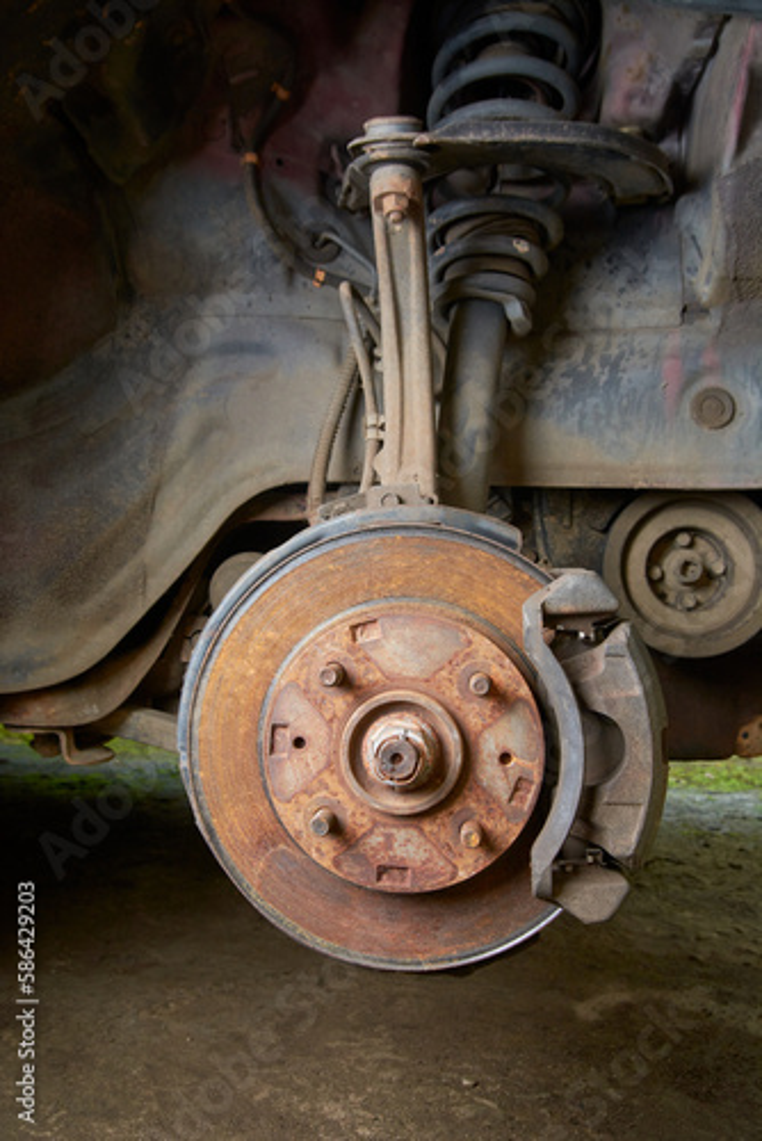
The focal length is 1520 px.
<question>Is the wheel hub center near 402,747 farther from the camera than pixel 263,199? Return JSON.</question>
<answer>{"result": false}</answer>
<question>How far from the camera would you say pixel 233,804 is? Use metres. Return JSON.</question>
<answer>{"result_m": 0.882}</answer>
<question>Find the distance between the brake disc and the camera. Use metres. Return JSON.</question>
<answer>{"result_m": 0.821}</answer>
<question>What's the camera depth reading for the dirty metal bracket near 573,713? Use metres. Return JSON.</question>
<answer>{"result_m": 0.814}</answer>
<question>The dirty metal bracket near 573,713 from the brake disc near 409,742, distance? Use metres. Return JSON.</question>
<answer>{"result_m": 0.090}</answer>
